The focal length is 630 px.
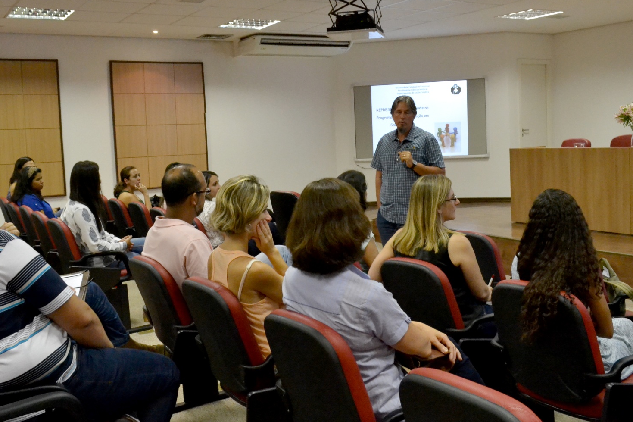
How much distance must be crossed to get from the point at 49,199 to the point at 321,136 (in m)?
4.69

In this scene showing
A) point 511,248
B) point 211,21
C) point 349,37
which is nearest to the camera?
point 511,248

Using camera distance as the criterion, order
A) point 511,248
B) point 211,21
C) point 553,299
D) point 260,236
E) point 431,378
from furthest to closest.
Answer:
point 211,21 > point 511,248 > point 260,236 > point 553,299 > point 431,378

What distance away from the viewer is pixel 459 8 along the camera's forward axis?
322 inches

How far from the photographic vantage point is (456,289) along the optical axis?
2.81 m

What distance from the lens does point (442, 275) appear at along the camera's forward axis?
2.56 metres

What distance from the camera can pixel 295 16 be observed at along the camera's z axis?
8260 millimetres

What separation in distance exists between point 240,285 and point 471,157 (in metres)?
9.16

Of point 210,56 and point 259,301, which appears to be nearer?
point 259,301

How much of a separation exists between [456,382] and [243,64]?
9909 millimetres

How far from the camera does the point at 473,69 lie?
1066 centimetres

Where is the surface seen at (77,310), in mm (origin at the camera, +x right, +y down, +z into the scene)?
(-745, 308, 1981)

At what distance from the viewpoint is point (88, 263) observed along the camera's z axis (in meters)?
4.48

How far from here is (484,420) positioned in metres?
1.16

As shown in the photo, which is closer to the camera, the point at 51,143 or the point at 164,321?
the point at 164,321

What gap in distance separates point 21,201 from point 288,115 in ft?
19.6

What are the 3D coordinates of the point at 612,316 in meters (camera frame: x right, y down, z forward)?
(1.26, 0.45, 2.69)

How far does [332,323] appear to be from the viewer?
1.78 metres

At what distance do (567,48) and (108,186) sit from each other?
808 centimetres

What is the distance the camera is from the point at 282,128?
1102 cm

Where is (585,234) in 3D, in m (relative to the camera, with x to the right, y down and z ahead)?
(0.97, 0.08, 2.25)

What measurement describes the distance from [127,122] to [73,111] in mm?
792

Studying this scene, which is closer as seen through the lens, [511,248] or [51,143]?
[511,248]
